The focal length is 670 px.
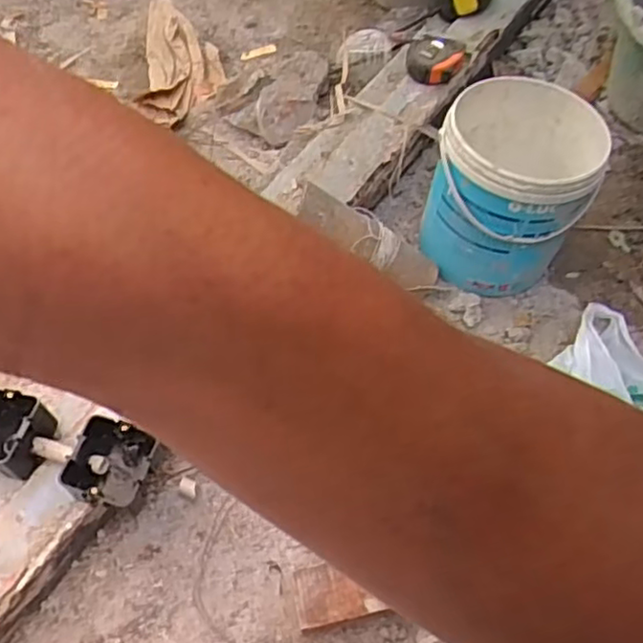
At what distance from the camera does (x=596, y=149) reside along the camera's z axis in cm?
76.1

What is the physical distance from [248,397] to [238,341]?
0.042ft

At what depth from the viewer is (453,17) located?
0.982 metres

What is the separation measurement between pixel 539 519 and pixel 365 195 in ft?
2.373

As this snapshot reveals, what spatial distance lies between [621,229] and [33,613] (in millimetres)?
836

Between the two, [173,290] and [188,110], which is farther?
[188,110]

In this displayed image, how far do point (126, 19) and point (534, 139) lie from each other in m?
0.721

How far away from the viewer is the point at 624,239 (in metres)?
0.908

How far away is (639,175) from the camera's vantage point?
0.958m

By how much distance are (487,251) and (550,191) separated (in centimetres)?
9.7

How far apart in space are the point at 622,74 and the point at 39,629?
0.973m

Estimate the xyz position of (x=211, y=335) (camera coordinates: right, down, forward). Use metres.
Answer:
(-0.016, 0.002, 0.098)

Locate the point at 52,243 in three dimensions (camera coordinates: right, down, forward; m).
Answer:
(-0.033, -0.009, 0.081)

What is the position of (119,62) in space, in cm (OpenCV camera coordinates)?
(-32.2, -41.2, 106.9)

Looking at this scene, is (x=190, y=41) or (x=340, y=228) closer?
(x=340, y=228)

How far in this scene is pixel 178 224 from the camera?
8.9 centimetres

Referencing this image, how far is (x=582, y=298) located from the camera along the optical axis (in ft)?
2.827

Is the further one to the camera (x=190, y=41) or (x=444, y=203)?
(x=190, y=41)

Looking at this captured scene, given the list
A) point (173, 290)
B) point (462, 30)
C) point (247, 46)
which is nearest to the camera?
point (173, 290)

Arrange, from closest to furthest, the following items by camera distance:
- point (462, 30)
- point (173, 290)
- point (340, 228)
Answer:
point (173, 290) < point (340, 228) < point (462, 30)

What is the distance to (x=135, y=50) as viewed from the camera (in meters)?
1.080

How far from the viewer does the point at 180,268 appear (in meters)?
0.090

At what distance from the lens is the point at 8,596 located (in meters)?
0.577
